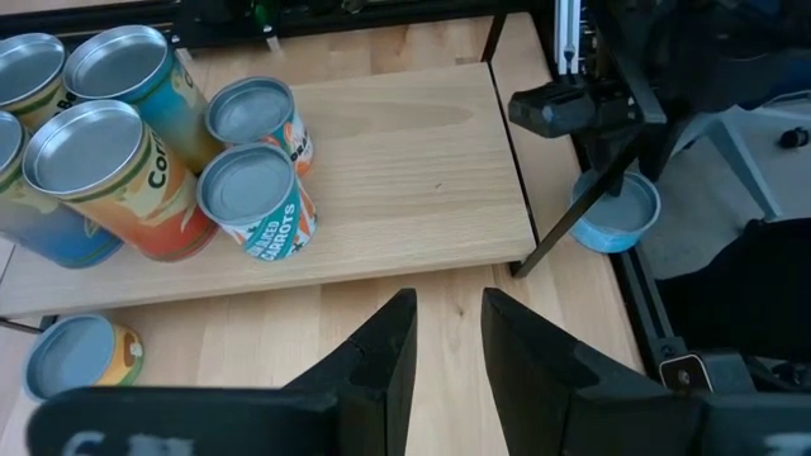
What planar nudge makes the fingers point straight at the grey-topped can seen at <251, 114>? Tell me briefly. Correction is 0.127m left and 0.034m up.
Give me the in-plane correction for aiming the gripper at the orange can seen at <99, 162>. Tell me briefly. 0.187m left and 0.014m up in the gripper frame.
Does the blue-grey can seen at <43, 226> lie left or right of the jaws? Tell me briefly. Left for the blue-grey can seen at <43, 226>.
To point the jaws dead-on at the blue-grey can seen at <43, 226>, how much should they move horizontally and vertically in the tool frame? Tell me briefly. The gripper should go 0.248m left and 0.030m down.
